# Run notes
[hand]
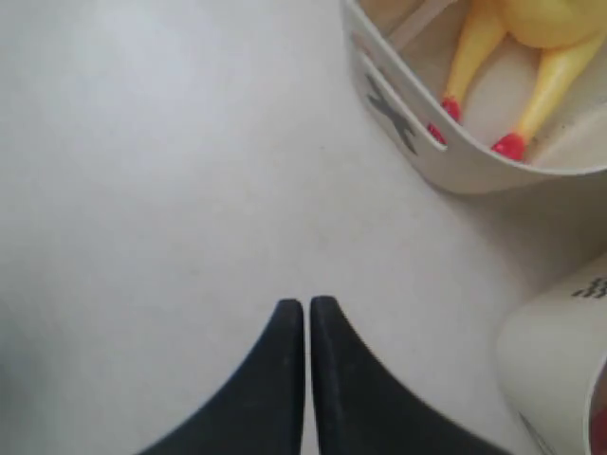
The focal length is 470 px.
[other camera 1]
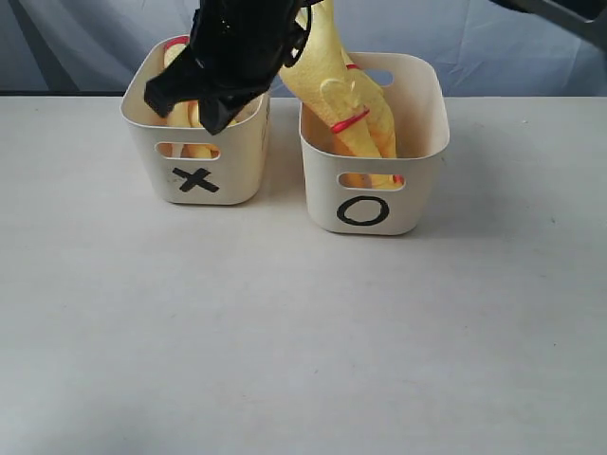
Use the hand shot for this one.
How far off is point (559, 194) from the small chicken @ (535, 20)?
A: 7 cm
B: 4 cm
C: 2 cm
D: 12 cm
D
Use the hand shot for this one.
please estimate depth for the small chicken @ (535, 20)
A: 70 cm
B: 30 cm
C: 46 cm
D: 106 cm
B
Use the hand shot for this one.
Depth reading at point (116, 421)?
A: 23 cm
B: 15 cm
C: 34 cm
C
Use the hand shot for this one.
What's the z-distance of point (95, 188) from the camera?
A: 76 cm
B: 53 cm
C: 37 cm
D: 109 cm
C
